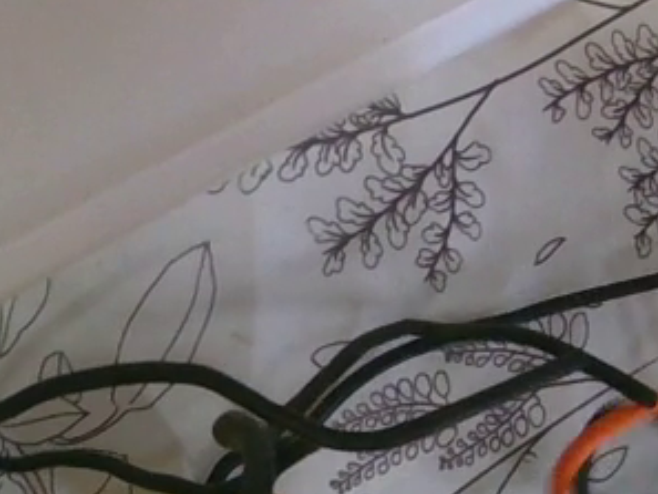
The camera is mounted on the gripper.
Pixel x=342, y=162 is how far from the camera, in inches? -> About 4.0 in.
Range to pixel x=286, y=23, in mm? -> Estimated at 61 mm.
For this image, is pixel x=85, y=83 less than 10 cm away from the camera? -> yes
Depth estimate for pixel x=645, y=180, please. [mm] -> 115 mm or so.
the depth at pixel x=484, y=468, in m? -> Looks like 0.107 m.
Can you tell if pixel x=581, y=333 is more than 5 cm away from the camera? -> yes
